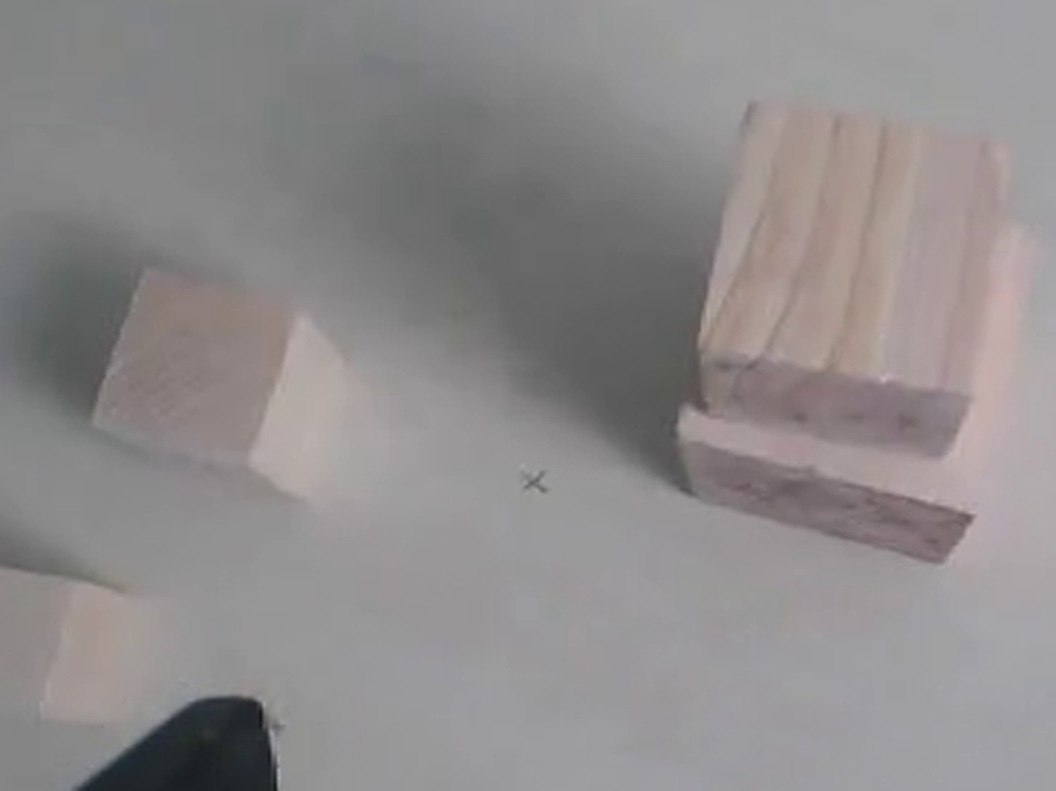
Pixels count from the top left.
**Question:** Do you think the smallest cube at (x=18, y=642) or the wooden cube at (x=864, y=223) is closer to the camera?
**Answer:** The wooden cube.

